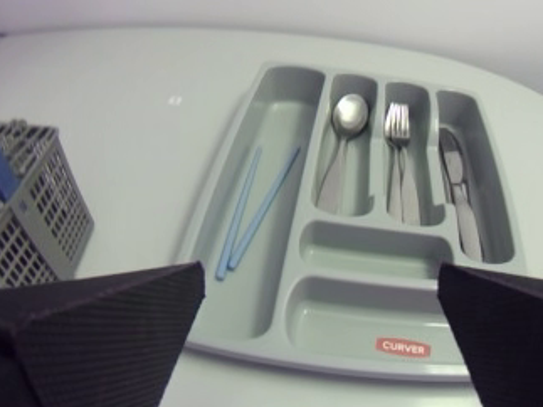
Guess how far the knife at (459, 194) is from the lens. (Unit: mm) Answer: 377 mm
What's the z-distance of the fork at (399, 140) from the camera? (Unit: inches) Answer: 17.2 in
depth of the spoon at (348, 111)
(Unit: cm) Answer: 45.4 cm
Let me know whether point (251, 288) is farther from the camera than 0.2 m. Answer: yes
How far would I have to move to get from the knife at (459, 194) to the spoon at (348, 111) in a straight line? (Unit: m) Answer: 0.169 m
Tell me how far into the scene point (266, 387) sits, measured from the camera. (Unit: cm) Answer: 26.2 cm
